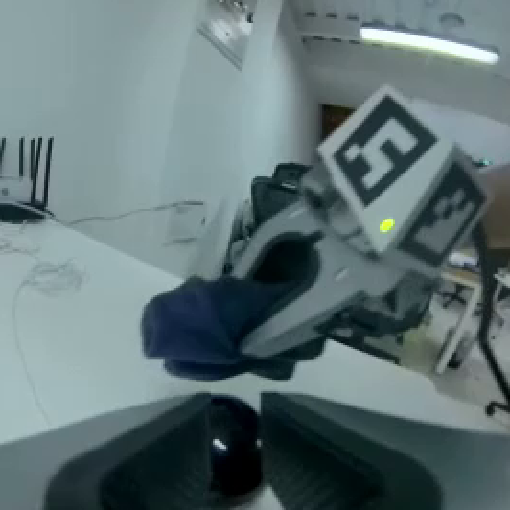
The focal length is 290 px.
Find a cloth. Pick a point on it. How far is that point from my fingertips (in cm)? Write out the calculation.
Where the fingertips would meet: pixel (242, 384), depth: about 11.0 cm
Cloth: pixel (196, 326), depth: about 17.5 cm
Forward = object depth - fingertip depth = 17.5 - 11.0 = 6.5 cm
Right of the fingertips: about -2.4 cm
Down from the fingertips: about -0.7 cm
Distance = sqrt(forward^2 + right^2 + down^2) = sqrt(6.5^2 + (-2.4)^2 + (-0.7)^2) = 7.0 cm
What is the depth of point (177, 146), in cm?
121.9
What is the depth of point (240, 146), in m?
1.77
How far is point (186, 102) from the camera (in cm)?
117.1
